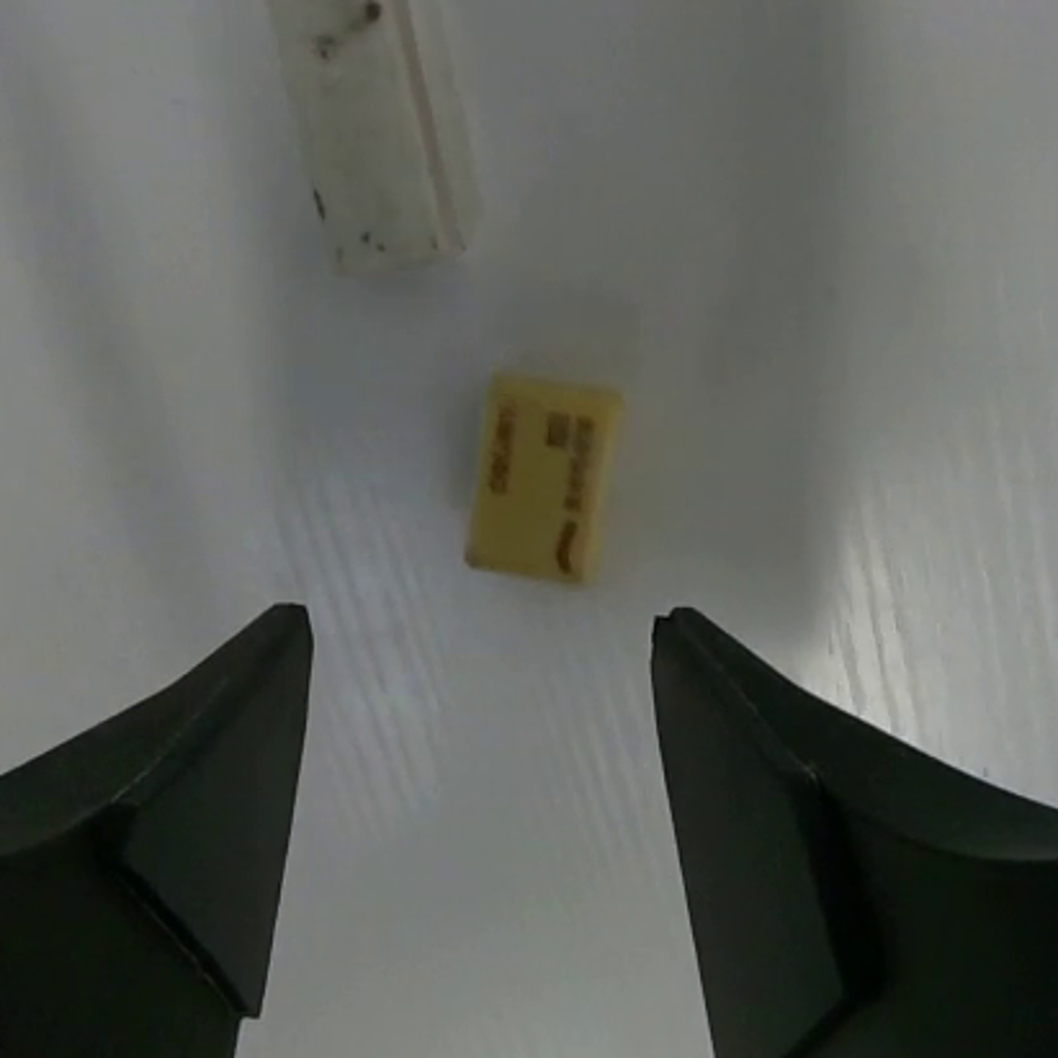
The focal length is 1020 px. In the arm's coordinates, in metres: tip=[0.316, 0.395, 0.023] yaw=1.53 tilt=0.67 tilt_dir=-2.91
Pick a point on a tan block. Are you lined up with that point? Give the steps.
Tan block: at (544, 474)
Spot straight below the gripper: (510, 576)
Error right in the picture ≈ 0.006 m
Error up in the picture ≈ 0.018 m
Picture right, in the arm's axes = (cos(yaw), sin(yaw)) = (cos(1.53), sin(1.53)) = (0.041, 0.999)
Picture up, in the arm's axes = (-sin(yaw), cos(yaw)) = (-0.999, 0.041)
Move = error right × picture right + error up × picture up = 0.006 × (0.041, 0.999) + 0.018 × (-0.999, 0.041) = (-0.018, 0.007) m
New position = tip + move = (0.316, 0.395) + (-0.018, 0.007) = (0.298, 0.402) m
Length of the move = √((-0.018)² + 0.007²) = 0.019 m
Lined up (within 0.02 m)? 0.019 < 0.02, so yes
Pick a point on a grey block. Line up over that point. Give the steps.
Grey block: at (364, 88)
Spot straight below the gripper: (510, 576)
Error right in the picture ≈ -0.023 m
Error up in the picture ≈ 0.079 m
Picture right, in the arm's axes = (cos(yaw), sin(yaw)) = (cos(1.53), sin(1.53)) = (0.041, 0.999)
Picture up, in the arm's axes = (-sin(yaw), cos(yaw)) = (-0.999, 0.041)
Move = error right × picture right + error up × picture up = -0.023 × (0.041, 0.999) + 0.079 × (-0.999, 0.041) = (-0.080, -0.020) m
New position = tip + move = (0.316, 0.395) + (-0.080, -0.020) = (0.236, 0.375) m
Length of the move = √((-0.080)² + (-0.020)²) = 0.082 m
Lined up already (within 0.02 m)? 0.082 ≥ 0.02, so no
